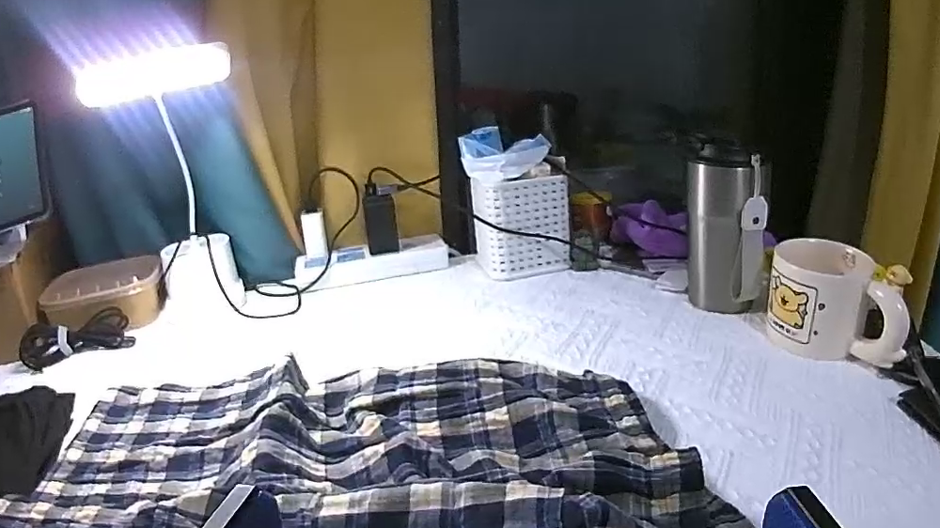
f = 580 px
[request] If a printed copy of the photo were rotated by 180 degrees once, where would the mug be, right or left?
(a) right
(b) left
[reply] b
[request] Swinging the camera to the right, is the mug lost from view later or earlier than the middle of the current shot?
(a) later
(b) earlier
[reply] a
